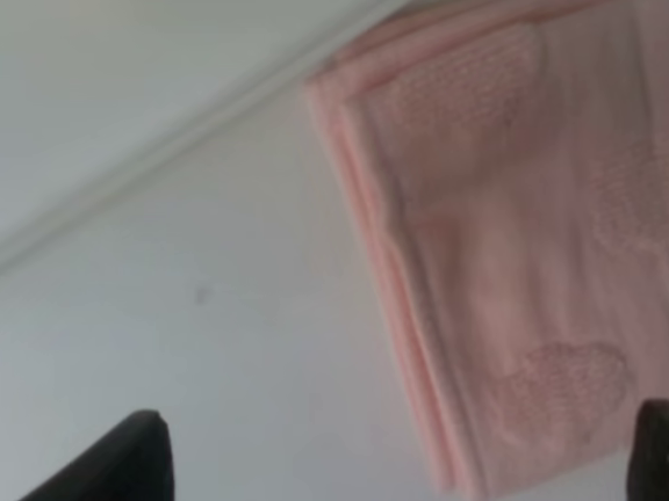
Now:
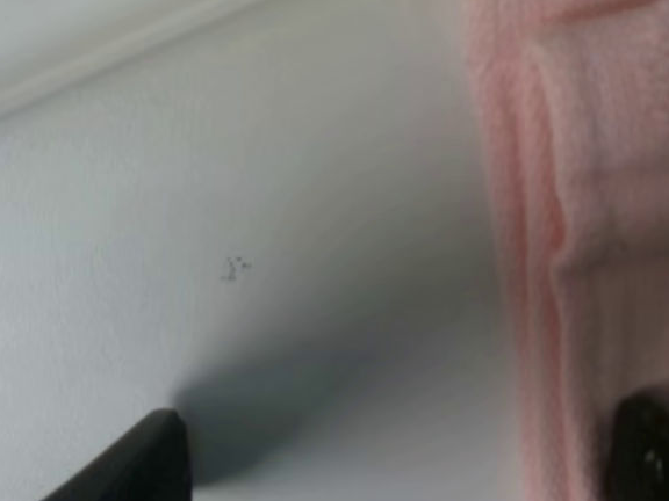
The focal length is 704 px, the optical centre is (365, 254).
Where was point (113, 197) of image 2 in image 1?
[133, 256]
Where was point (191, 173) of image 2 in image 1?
[175, 234]
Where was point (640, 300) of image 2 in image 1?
[438, 258]
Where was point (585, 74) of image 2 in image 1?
[375, 142]
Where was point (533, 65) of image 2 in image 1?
[349, 142]
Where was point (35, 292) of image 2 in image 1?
[95, 321]
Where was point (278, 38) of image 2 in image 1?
[212, 153]
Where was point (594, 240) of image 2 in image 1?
[402, 228]
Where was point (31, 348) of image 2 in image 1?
[96, 356]
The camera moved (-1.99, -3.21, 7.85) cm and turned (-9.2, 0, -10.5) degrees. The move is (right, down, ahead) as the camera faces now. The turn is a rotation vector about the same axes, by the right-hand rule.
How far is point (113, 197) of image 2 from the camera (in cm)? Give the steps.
In image 1: (133, 256)
Lens distortion: small
Without the rotation = (133, 256) rotated by (9.2, 0, 10.5) degrees = (143, 99)
Disparity in y = 99 - 197 = -98 px
Pixels from centre = 99 - 254 = -155 px
Depth = (focal length × move down - pixels from centre × move ahead) / disparity = (704 × (-3.21) - (-155) × 7.85) / (-98) = (-2259.84 - (-1216.75)) / (-98) = -1043.09 / (-98) = 10.6 cm
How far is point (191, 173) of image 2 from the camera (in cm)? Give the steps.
In image 1: (175, 234)
Lens distortion: small
Without the rotation = (175, 234) rotated by (9.2, 0, 10.5) degrees = (188, 85)
Disparity in y = 85 - 173 = -88 px
Pixels from centre = 85 - 254 = -169 px
Depth = (focal length × move down - pixels from centre × move ahead) / disparity = (704 × (-3.21) - (-169) × 7.85) / (-88) = (-2259.84 - (-1326.65)) / (-88) = -933.19 / (-88) = 10.6 cm
